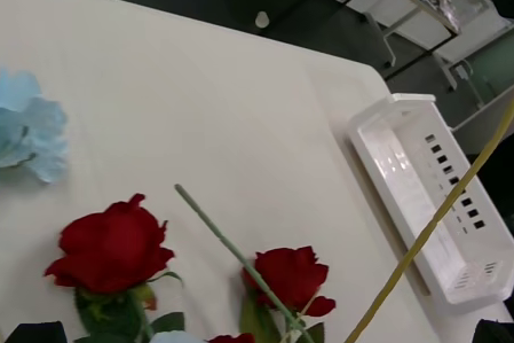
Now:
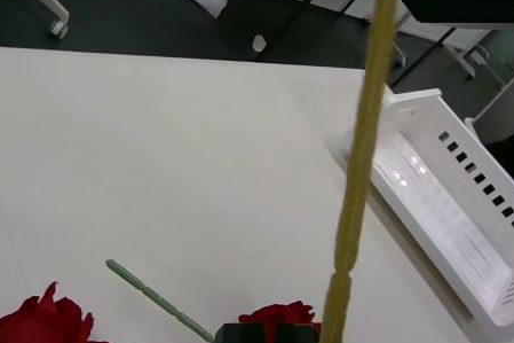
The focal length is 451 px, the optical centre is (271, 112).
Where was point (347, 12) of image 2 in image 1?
[348, 4]
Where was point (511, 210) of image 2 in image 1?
[475, 212]
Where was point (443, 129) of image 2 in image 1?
[431, 132]
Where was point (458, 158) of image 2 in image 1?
[439, 160]
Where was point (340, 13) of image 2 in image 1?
[342, 4]
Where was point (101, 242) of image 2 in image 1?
[155, 172]
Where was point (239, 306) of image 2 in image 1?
[255, 245]
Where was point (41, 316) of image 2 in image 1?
[135, 216]
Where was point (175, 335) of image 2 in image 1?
[206, 256]
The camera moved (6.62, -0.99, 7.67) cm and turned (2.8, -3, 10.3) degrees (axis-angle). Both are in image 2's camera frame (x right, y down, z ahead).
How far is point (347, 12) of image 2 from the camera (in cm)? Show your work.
In image 1: (348, 4)
Lens distortion: small
With the camera's turn undone = (348, 4) rotated by (-2.8, 3, -10.3) degrees = (353, 12)
Parallax in x = 353 - 347 = 6 px, too small to triangulate
Estimated depth ≈ 353.9 cm
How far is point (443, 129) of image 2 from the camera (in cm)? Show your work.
In image 1: (431, 132)
Lens distortion: small
With the camera's turn undone = (431, 132) rotated by (-2.8, 3, -10.3) degrees = (461, 123)
Parallax in x = 461 - 443 = 18 px
Pixels from centre = 461 - 271 = 190 px
Depth = (focal length * move right - pixels from centre * move ahead) / parallax = (451 * 6.62 - 190 * 7.67) / 18 = (2985.62 - 1457.3) / 18 = 1528.32 / 18 = 84.9 cm
